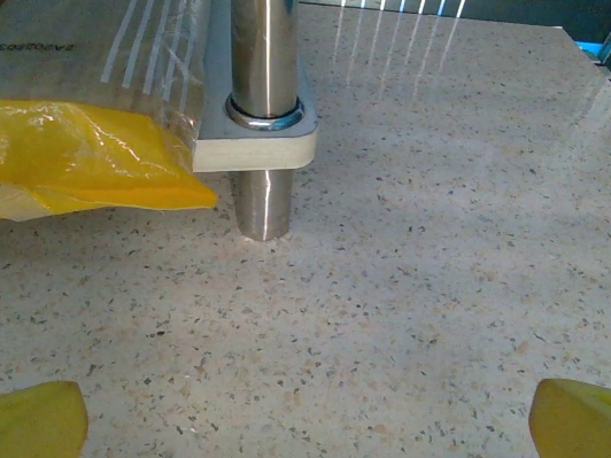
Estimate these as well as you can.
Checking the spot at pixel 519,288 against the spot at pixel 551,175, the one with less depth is the spot at pixel 519,288.
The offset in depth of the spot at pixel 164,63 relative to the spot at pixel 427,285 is -6.3 cm.
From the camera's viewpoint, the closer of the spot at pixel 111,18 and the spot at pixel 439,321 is the spot at pixel 111,18.
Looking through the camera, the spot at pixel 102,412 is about 15.5 cm away.
